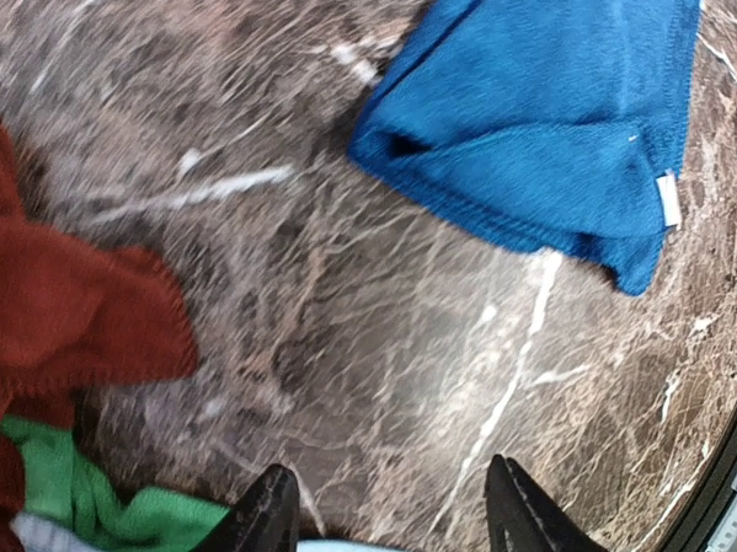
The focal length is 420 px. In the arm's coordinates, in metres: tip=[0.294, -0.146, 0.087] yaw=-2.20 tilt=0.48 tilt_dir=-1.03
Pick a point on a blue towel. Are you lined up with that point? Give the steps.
Blue towel: at (525, 116)
Going straight down, the gripper lands at: (355, 396)
Error right in the picture ≈ 0.069 m
Error up in the picture ≈ 0.114 m
Picture right, in the arm's axes = (cos(yaw), sin(yaw)) = (cos(-2.20), sin(-2.20)) = (-0.589, -0.808)
Picture up, in the arm's axes = (-sin(yaw), cos(yaw)) = (0.808, -0.589)
Move = error right × picture right + error up × picture up = 0.069 × (-0.589, -0.808) + 0.114 × (0.808, -0.589) = (0.051, -0.123) m
Target = tip + move = (0.294, -0.146) + (0.051, -0.123) = (0.345, -0.269) m
Distance to move = √(0.051² + (-0.123)²) = 0.133 m
Lined up (within 0.02 m)? 0.133 ≥ 0.02, so no
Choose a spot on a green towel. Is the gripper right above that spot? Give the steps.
Green towel: at (67, 489)
Going straight down, the gripper lands at: (355, 396)
Error right in the picture ≈ -0.125 m
Error up in the picture ≈ -0.036 m
Picture right, in the arm's axes = (cos(yaw), sin(yaw)) = (cos(-2.20), sin(-2.20)) = (-0.589, -0.808)
Picture up, in the arm's axes = (-sin(yaw), cos(yaw)) = (0.808, -0.589)
Move = error right × picture right + error up × picture up = -0.125 × (-0.589, -0.808) + (-0.036) × (0.808, -0.589) = (0.045, 0.122) m
Target = tip + move = (0.294, -0.146) + (0.045, 0.122) = (0.339, -0.024) m
Distance to move = √(0.045² + 0.122²) = 0.130 m
Lined up (within 0.02 m)? 0.130 ≥ 0.02, so no
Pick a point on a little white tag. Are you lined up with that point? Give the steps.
Little white tag: at (668, 189)
Going straight down, the gripper lands at: (355, 396)
Error right in the picture ≈ 0.139 m
Error up in the picture ≈ 0.085 m
Picture right, in the arm's axes = (cos(yaw), sin(yaw)) = (cos(-2.20), sin(-2.20)) = (-0.589, -0.808)
Picture up, in the arm's axes = (-sin(yaw), cos(yaw)) = (0.808, -0.589)
Move = error right × picture right + error up × picture up = 0.139 × (-0.589, -0.808) + 0.085 × (0.808, -0.589) = (-0.013, -0.162) m
Target = tip + move = (0.294, -0.146) + (-0.013, -0.162) = (0.281, -0.308) m
Distance to move = √((-0.013)² + (-0.162)²) = 0.163 m
Lined up (within 0.02 m)? 0.163 ≥ 0.02, so no
